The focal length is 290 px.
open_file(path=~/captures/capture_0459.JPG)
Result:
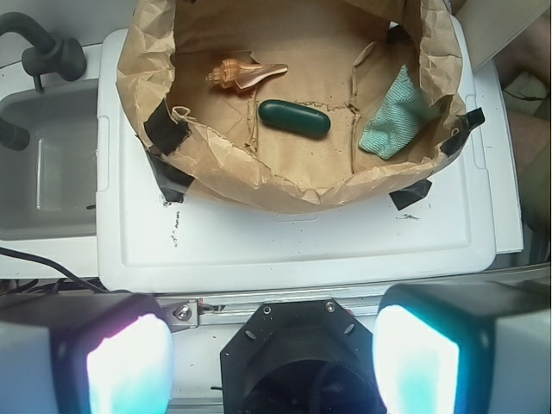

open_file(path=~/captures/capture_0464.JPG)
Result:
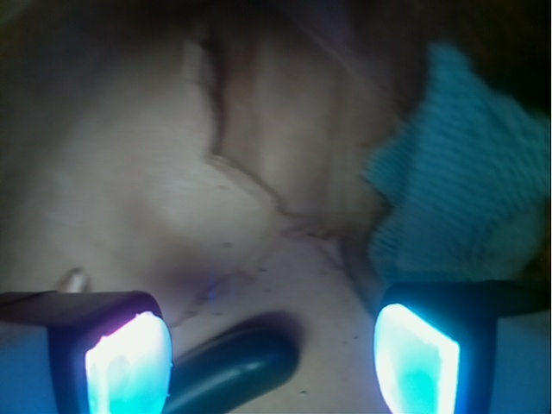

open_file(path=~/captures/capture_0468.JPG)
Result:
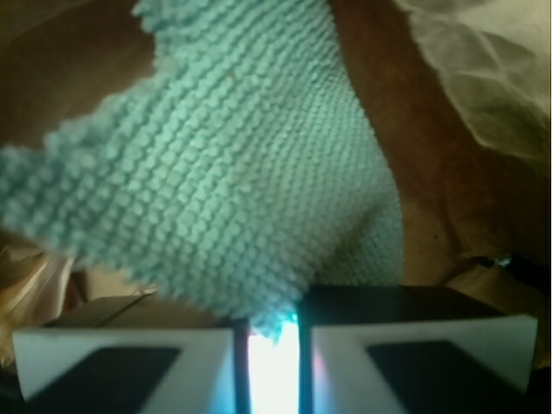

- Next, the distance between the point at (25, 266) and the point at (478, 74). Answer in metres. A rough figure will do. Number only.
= 0.17
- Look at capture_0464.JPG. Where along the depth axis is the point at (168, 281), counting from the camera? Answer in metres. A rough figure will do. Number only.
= 0.10
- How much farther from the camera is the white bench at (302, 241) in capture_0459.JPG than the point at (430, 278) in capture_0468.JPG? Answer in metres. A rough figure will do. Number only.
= 0.16
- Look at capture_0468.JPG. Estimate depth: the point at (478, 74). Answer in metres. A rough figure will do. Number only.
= 0.04
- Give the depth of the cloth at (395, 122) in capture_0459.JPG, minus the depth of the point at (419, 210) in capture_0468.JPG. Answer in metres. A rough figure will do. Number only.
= 0.13
